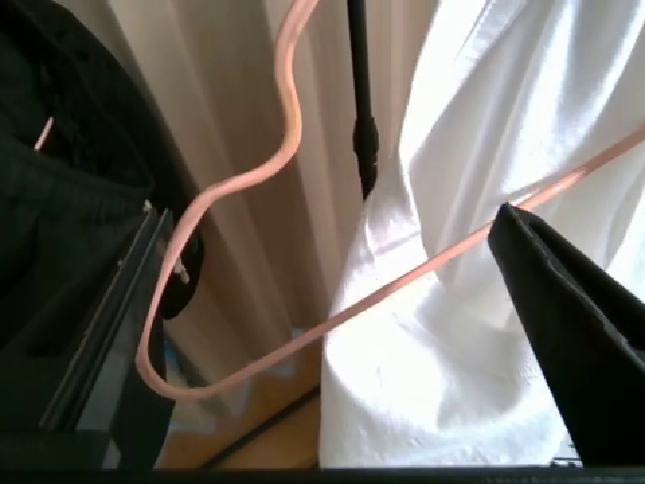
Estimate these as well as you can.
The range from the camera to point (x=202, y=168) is 73.9 centimeters.
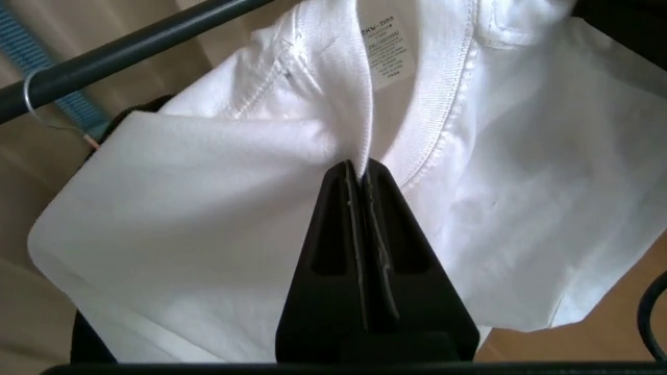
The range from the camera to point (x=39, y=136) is 49.7 centimeters.
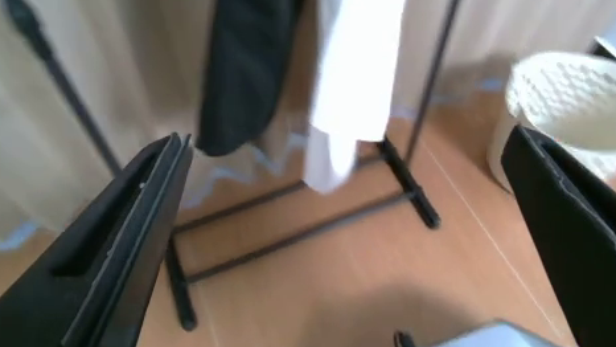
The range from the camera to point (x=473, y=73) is 131.4 centimeters.
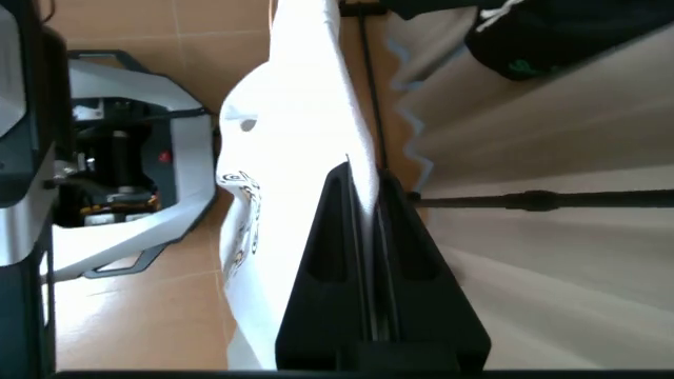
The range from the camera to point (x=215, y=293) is 115.2 centimeters.
